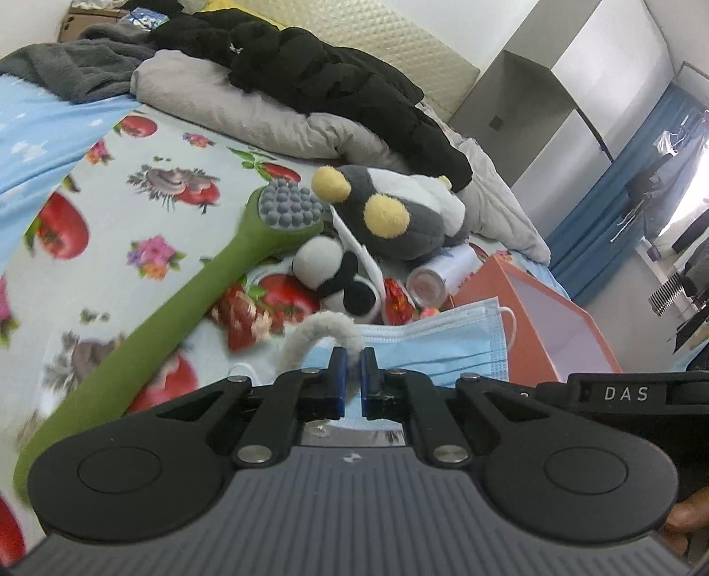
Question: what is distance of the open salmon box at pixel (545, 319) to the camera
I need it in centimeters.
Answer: 50.1 centimeters

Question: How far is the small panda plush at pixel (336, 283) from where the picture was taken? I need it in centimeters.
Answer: 33.5 centimeters

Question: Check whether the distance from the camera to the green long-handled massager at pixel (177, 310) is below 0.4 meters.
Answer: Yes

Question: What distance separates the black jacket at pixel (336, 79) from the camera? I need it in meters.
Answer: 0.583 meters

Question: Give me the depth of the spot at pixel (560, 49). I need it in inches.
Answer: 48.5 inches

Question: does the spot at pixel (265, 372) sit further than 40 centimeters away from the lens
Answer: No

